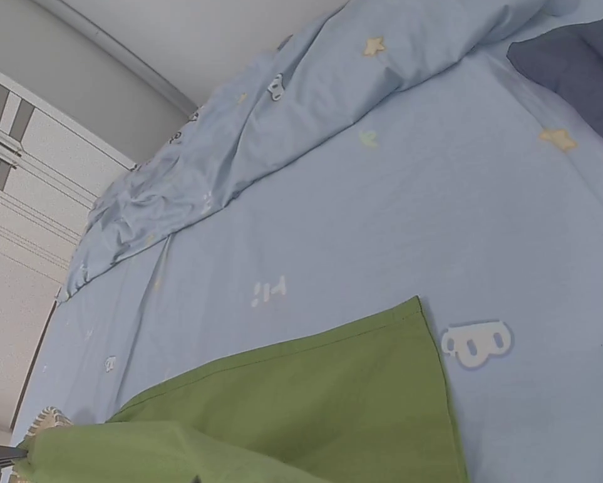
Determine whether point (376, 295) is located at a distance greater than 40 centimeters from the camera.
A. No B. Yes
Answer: A
